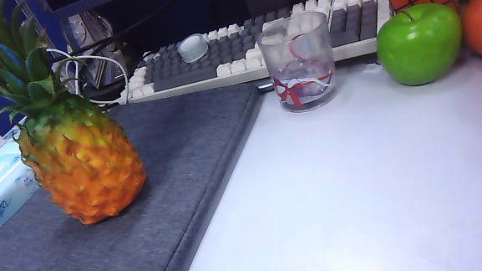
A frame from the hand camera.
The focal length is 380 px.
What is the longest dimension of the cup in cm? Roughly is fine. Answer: 11
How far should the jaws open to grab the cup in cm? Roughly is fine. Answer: 7
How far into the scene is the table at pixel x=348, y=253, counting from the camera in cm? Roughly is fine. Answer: 29
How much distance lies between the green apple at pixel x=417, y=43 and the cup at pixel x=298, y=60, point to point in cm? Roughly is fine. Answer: 12
